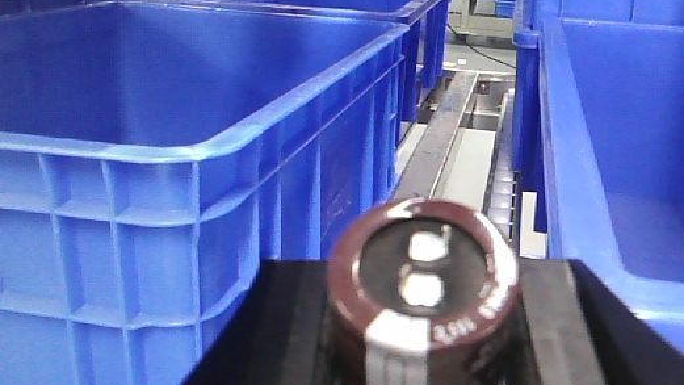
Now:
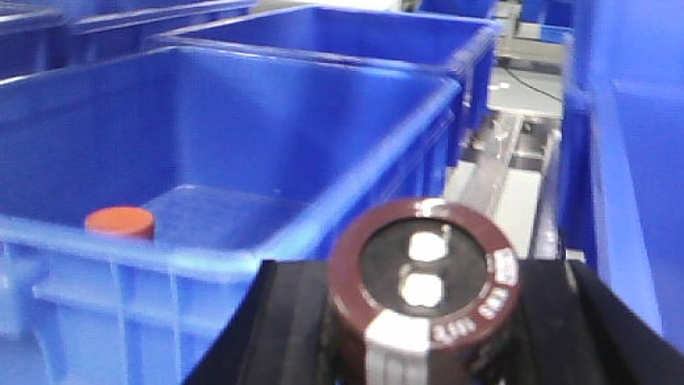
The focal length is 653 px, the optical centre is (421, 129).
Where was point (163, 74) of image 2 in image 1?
[103, 28]
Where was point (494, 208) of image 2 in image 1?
[450, 162]
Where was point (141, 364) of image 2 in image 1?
[80, 272]
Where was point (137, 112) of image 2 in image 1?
[77, 66]
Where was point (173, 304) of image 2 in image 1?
[109, 200]
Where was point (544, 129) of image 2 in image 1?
[500, 89]
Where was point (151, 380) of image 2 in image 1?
[92, 288]
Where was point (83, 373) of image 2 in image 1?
[19, 288]
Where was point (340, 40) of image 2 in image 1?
[291, 3]
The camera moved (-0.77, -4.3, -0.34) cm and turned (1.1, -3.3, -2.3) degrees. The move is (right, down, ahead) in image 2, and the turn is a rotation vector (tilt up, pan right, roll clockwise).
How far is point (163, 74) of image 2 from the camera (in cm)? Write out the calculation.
In image 1: (103, 28)
Lens distortion: small
With the camera's turn undone = (103, 28) rotated by (-1.1, 3.3, 2.3) degrees = (153, 32)
Disparity in y = 32 - 74 = -42 px
Pixels from centre = 32 - 129 = -97 px
Depth = (focal length * move down - pixels from centre * move ahead) / disparity = (653 * (-4.3) - (-97) * (-0.34)) / (-42) = (-2807.9 - 32.98) / (-42) = -2840.88 / (-42) = 67.6 cm
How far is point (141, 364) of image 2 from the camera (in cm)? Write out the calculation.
In image 1: (80, 272)
Lens distortion: small
With the camera's turn undone = (80, 272) rotated by (-1.1, 3.3, 2.3) degrees = (120, 268)
Disparity in y = 268 - 364 = -96 px
Pixels from centre = 268 - 129 = 139 px
Depth = (focal length * move down - pixels from centre * move ahead) / disparity = (653 * (-4.3) - 139 * (-0.34)) / (-96) = (-2807.9 - (-47.26)) / (-96) = -2760.64 / (-96) = 28.8 cm
